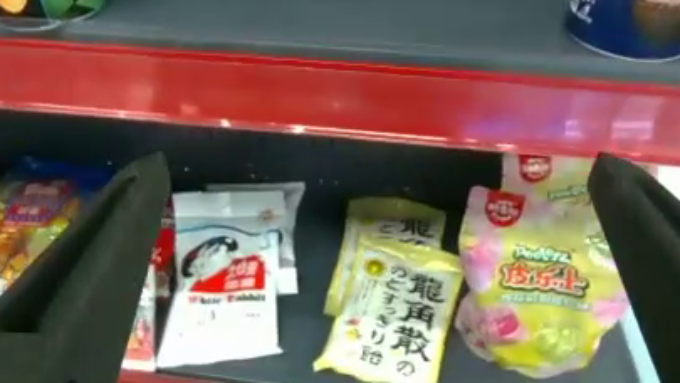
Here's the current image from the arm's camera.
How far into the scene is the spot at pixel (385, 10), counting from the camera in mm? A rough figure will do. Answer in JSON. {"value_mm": 327}
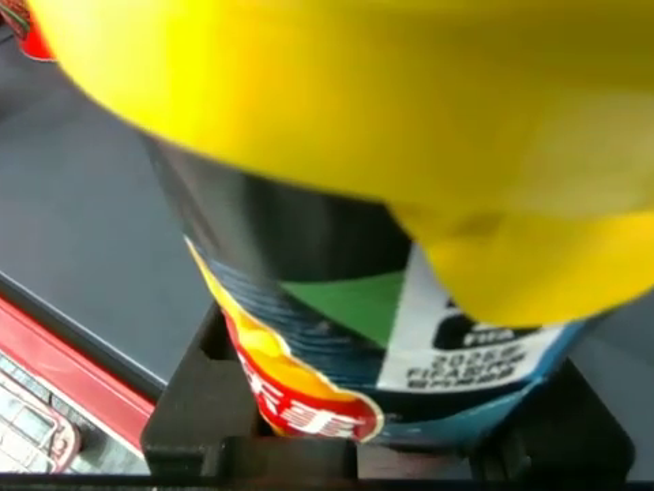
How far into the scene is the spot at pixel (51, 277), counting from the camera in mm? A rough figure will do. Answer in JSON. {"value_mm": 247}
